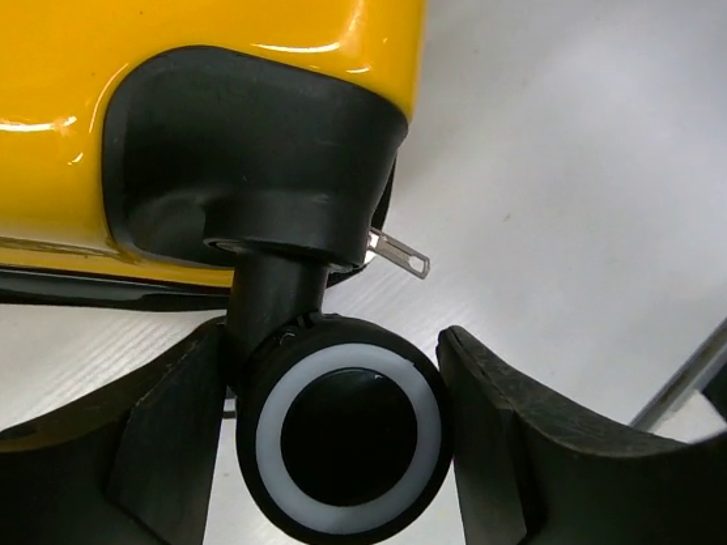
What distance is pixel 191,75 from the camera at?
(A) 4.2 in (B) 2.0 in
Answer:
A
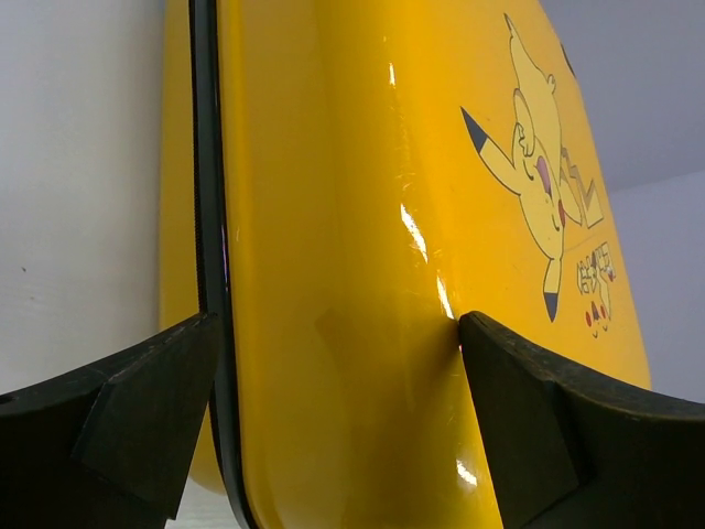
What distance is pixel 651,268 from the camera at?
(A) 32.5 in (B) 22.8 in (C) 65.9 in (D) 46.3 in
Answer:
A
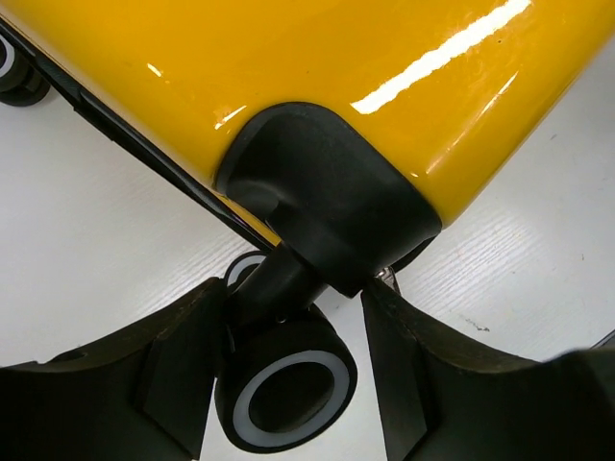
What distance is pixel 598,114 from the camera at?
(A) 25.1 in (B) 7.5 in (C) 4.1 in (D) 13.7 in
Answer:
D
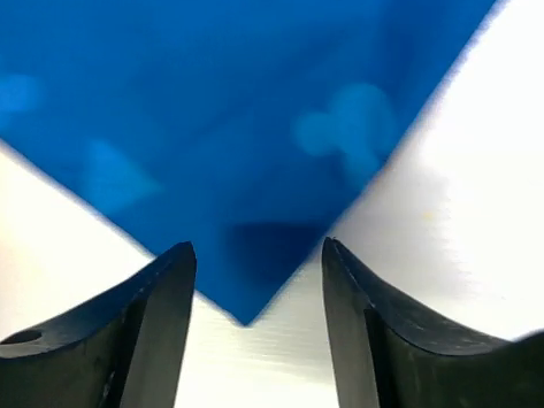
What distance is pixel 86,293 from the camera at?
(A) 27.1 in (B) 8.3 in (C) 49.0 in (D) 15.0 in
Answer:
B
